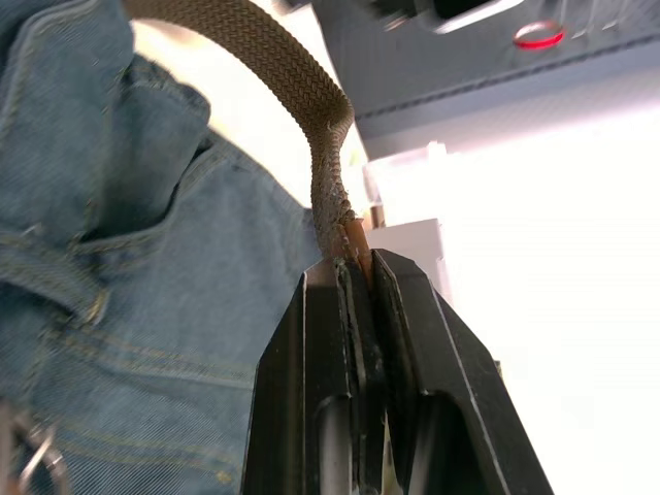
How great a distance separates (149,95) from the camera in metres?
0.211

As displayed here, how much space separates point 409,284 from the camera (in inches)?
2.83

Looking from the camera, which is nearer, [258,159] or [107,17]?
[107,17]

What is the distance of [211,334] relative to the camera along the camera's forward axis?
0.737 ft

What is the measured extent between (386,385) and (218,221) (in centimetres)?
21.2

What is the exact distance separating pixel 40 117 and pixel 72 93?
0.020m

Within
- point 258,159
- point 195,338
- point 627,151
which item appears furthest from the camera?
point 627,151

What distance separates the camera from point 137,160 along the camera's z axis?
195 mm

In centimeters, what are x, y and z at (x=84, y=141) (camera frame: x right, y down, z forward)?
(-10.1, -4.1, 16.6)

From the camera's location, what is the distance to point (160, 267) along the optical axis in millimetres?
196

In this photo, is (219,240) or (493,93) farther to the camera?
(493,93)

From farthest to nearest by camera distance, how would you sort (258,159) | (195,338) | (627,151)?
(627,151)
(258,159)
(195,338)

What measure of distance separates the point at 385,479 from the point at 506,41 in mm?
955

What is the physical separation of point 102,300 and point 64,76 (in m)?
0.089

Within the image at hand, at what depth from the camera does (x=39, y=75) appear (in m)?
0.149

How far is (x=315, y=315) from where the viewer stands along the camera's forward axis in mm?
67

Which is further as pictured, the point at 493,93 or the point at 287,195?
the point at 493,93

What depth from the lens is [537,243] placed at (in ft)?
2.585

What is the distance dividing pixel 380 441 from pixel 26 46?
0.173m

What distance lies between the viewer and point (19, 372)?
4.98 inches

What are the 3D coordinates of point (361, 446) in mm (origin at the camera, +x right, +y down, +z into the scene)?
(5, 32, 63)

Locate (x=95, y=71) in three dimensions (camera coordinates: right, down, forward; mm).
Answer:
(-102, -74, 174)
